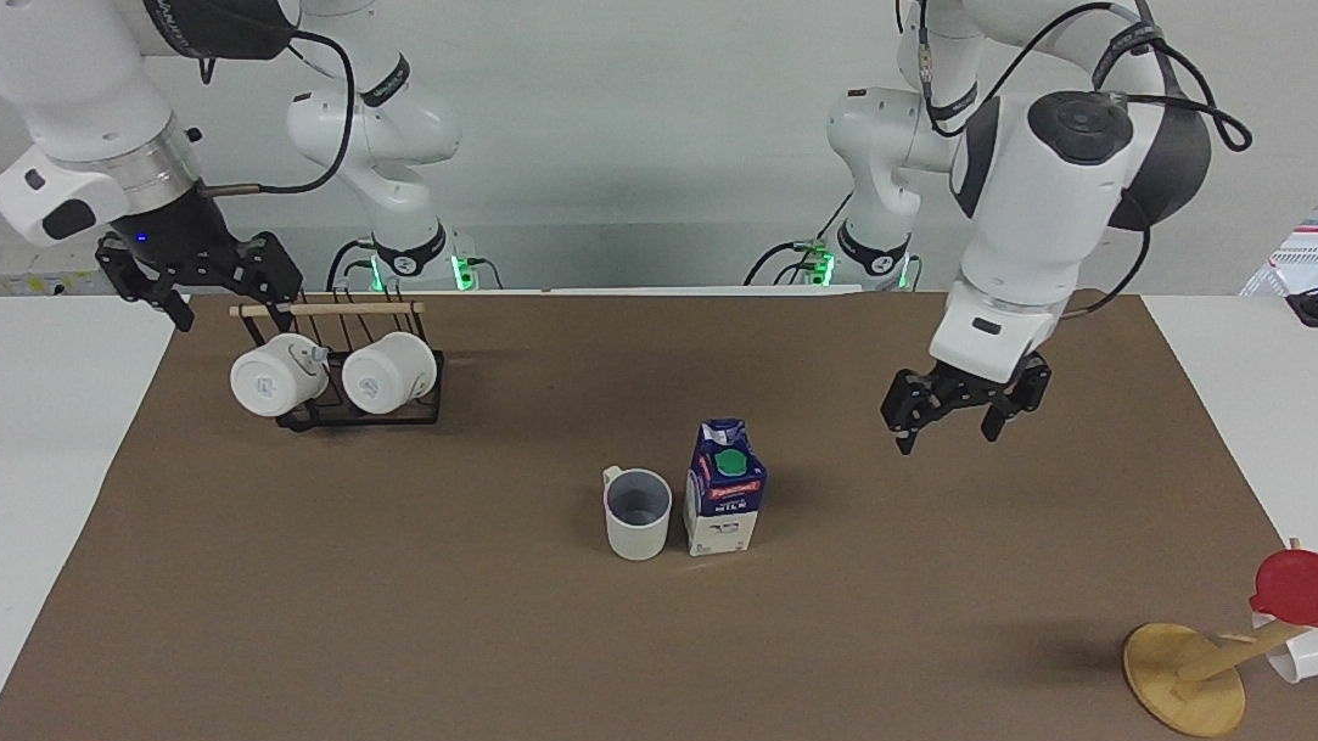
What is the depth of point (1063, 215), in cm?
51.5
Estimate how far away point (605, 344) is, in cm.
118.0
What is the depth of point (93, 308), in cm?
120.2
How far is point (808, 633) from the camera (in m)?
0.908
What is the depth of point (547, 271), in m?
2.019
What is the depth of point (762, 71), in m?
1.590
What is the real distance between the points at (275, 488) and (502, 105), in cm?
101.8
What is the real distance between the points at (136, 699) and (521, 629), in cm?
43.3
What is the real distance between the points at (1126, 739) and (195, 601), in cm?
110.6
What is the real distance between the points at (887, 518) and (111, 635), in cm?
97.3
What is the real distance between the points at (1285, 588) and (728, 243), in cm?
149.1
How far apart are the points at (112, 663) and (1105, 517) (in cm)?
126.1
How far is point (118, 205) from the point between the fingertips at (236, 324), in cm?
18.9
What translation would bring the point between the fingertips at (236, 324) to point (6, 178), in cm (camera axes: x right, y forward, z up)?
-5.3, -19.0, 7.1
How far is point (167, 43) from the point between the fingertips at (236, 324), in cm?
25.3
